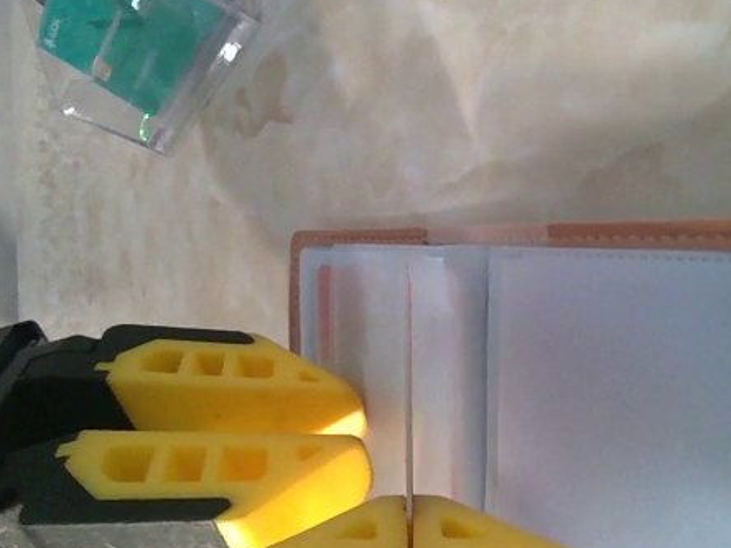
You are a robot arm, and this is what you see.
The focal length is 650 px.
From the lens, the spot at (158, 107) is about 11.6 inches away.
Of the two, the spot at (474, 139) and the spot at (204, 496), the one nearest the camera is the spot at (204, 496).
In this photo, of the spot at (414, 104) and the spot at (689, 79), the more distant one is the spot at (414, 104).
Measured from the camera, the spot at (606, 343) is 4.6 inches away.
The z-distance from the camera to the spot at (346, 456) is 5.7 inches.
